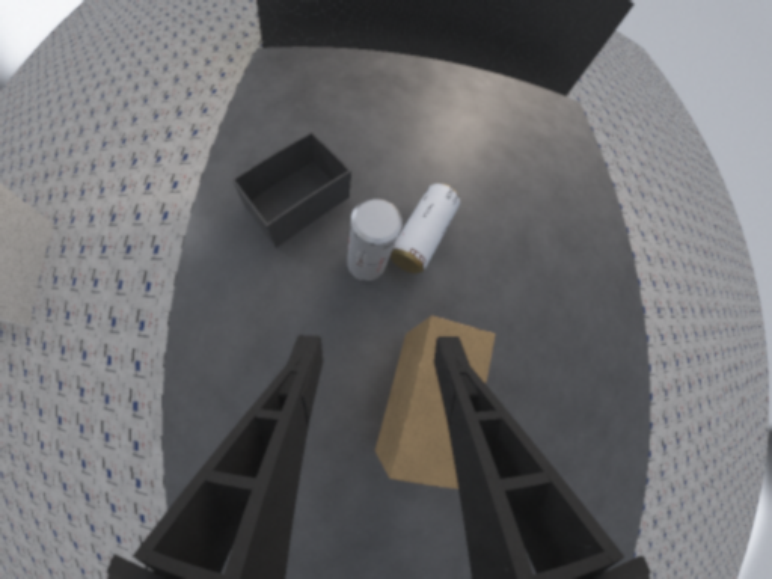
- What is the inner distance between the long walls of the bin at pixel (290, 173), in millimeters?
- about 89 millimeters
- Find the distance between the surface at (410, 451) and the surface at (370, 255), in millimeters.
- about 208 millimeters
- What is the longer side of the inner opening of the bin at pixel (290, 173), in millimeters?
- about 130 millimeters
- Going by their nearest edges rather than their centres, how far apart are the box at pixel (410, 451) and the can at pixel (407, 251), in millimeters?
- about 81 millimeters
